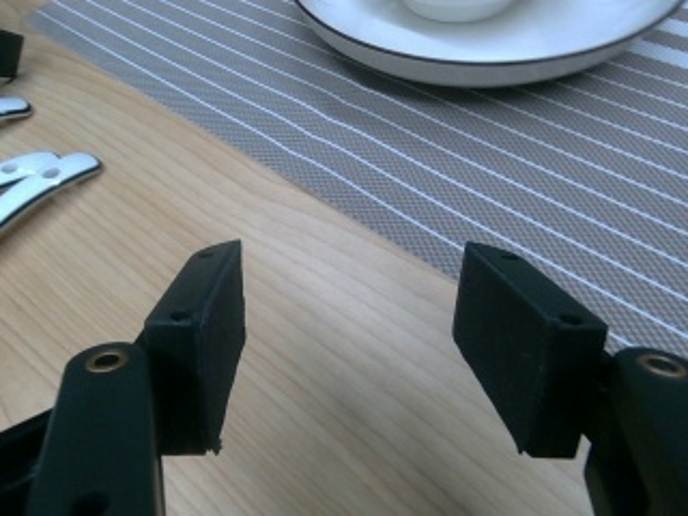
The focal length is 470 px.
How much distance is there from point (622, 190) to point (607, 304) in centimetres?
5.1

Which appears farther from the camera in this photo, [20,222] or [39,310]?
[20,222]

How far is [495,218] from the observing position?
0.178m

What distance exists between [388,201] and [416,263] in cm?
3.0

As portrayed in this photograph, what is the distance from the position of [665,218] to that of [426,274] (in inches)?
3.44

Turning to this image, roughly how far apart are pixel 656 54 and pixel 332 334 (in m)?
0.197

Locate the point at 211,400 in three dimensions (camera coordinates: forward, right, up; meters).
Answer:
(0.073, -0.021, -0.023)

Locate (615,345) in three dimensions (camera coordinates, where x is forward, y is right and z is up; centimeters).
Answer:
(15.0, 8.3, -2.7)

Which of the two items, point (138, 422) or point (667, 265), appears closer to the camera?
point (138, 422)

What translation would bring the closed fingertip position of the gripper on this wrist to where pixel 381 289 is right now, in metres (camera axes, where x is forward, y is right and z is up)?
(0.051, 0.014, -0.004)

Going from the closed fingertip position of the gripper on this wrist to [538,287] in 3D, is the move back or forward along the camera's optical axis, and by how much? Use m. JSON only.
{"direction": "back", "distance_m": 0.031}

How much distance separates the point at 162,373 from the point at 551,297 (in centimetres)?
6.3

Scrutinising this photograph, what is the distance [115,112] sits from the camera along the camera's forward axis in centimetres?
22.3

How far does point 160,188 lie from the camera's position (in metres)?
0.194

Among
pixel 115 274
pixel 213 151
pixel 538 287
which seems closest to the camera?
pixel 538 287

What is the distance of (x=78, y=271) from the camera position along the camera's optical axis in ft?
0.568

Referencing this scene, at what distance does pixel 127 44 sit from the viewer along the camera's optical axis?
255 millimetres

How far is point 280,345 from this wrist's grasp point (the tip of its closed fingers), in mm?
51

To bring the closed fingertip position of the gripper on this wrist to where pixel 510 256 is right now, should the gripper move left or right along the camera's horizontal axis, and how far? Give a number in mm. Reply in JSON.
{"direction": "right", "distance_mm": 33}

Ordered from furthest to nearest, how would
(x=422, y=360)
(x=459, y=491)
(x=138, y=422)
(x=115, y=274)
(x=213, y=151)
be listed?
(x=213, y=151) → (x=115, y=274) → (x=422, y=360) → (x=459, y=491) → (x=138, y=422)

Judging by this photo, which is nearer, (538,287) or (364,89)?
(538,287)

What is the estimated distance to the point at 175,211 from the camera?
0.187m

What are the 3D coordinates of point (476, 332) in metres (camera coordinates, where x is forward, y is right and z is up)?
(0.093, 0.025, -0.014)

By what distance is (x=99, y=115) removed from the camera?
0.731ft

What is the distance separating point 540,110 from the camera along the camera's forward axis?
0.207 metres

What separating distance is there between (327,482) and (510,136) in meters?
0.152

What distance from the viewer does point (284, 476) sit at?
0.133 meters
